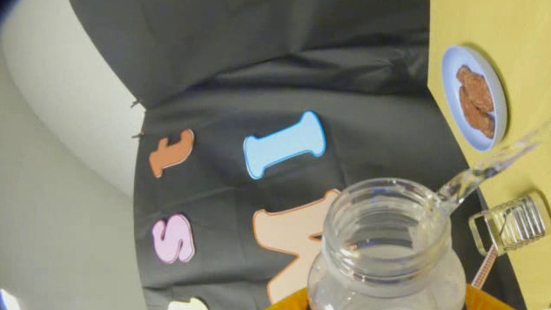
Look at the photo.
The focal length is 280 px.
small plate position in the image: (473, 97)
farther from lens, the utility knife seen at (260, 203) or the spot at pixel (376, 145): Not found
